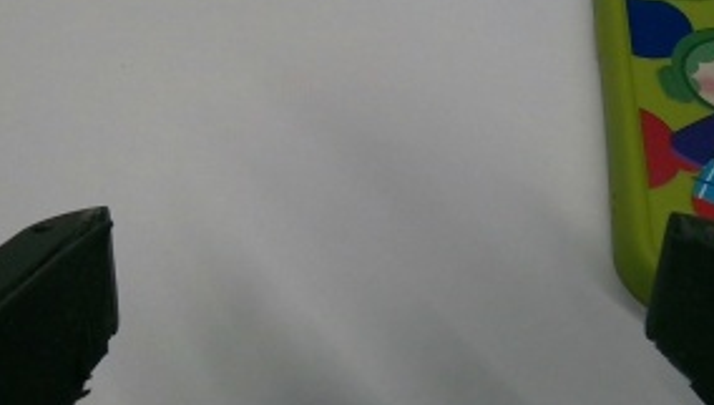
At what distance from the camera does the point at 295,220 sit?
15.1 centimetres

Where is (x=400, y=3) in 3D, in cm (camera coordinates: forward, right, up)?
(19.3, 1.6, 7.1)

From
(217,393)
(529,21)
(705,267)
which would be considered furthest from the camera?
(529,21)

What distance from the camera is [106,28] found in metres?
0.194

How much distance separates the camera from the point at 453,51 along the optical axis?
180mm

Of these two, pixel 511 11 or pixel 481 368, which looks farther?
pixel 511 11

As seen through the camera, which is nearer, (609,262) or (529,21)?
(609,262)

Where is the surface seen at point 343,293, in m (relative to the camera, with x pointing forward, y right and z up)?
(0.140, -0.004, -0.023)

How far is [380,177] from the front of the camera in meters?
0.157

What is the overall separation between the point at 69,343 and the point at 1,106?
0.465 feet

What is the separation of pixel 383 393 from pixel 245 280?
0.148 feet

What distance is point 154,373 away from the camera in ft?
0.430

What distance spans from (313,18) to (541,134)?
88 millimetres

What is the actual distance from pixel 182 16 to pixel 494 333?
0.500 feet

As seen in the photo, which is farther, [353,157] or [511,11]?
[511,11]

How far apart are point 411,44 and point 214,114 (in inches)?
2.73

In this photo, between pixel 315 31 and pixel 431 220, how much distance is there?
0.083 meters

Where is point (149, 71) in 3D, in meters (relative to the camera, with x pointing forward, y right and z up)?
(0.182, -0.071, 0.045)

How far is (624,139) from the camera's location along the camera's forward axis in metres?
0.152

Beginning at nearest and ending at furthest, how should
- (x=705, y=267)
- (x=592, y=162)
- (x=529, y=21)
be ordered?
(x=705, y=267) < (x=592, y=162) < (x=529, y=21)

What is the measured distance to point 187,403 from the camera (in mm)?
127

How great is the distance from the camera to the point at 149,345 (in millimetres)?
135

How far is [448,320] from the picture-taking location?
135 mm
